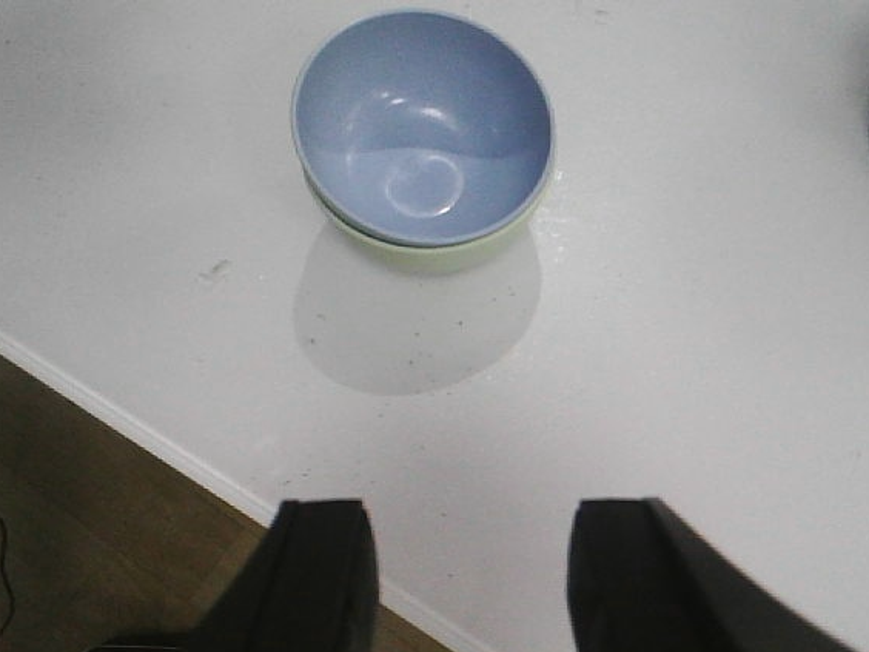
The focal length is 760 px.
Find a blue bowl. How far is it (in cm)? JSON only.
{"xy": [422, 119], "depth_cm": 44.1}
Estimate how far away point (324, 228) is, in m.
0.447
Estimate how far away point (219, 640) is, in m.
0.086
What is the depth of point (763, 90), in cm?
49.3
